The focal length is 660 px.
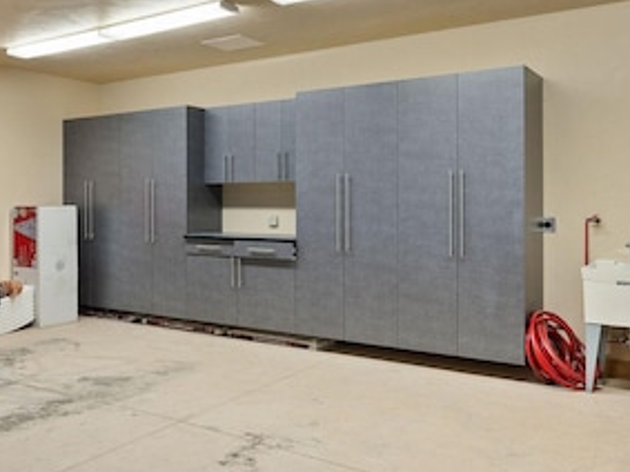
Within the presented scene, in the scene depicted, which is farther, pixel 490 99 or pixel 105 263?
pixel 105 263

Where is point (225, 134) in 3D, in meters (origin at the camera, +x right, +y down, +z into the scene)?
(-0.93, -1.03, 6.62)

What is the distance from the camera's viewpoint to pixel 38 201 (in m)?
7.01

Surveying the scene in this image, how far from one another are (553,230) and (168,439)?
11.5 feet

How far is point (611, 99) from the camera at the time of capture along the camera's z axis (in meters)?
5.33

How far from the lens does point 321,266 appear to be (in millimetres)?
5903

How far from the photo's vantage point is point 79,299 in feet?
23.9

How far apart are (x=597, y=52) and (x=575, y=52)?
0.15m

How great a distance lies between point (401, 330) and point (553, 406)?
133cm

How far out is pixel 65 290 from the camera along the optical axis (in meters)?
6.75

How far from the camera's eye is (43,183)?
7042 mm

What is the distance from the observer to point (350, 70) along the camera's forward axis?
6298 millimetres

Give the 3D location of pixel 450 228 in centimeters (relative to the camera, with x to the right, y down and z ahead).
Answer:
(98, -7, 536)

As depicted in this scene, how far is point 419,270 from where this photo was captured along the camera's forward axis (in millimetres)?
5483

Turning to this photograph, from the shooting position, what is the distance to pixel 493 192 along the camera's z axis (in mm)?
5228

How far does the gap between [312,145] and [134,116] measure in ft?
7.01

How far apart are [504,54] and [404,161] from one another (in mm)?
1174

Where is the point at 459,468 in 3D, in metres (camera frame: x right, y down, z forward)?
(0.64, 1.08, 3.35)

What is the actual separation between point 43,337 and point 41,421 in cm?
255

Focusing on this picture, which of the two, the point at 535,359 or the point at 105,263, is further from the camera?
the point at 105,263

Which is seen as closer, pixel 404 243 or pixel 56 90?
pixel 404 243
